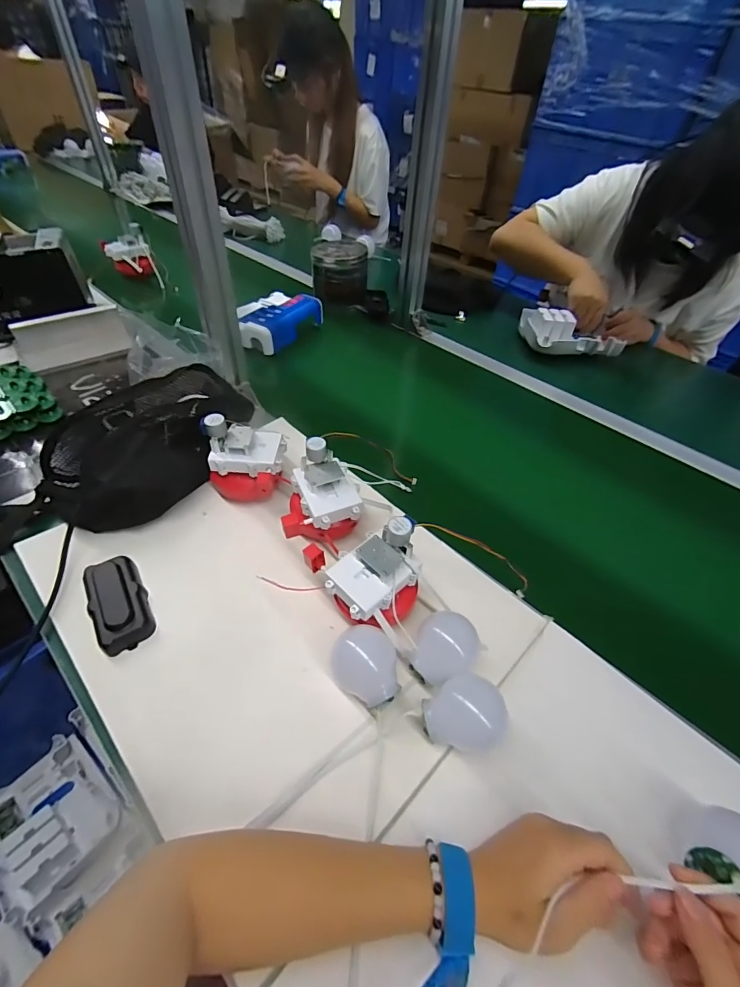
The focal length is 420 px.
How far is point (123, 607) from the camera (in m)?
0.428
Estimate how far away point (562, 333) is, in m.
0.850
